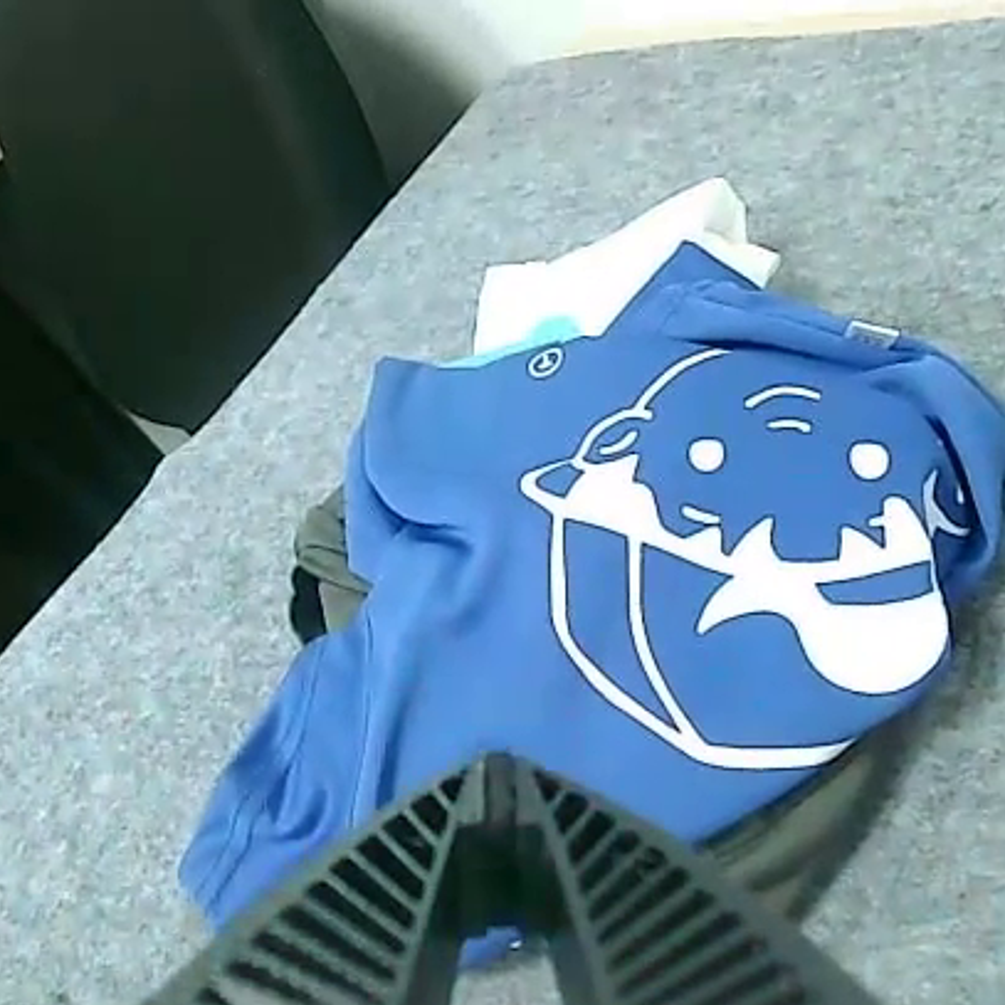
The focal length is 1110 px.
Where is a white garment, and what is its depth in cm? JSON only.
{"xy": [581, 285], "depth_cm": 41.8}
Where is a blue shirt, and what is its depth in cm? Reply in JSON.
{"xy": [670, 549], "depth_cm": 29.4}
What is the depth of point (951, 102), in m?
0.467
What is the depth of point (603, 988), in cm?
9.2
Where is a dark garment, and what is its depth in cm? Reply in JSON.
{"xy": [786, 853], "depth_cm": 27.6}
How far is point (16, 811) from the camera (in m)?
0.420
